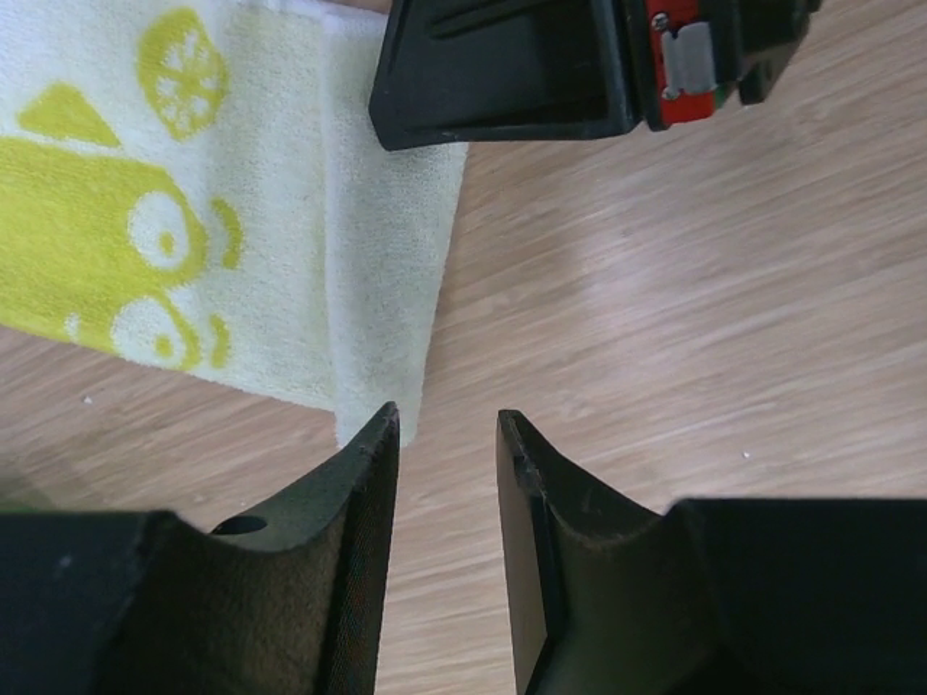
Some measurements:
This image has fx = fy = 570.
Q: right shift needed to reach the towel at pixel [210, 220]? Write 1 for yes and 0 for no.
A: 0
Q: How far away along the pointing direction is the towel from the gripper fingertips?
A: 0.063 m
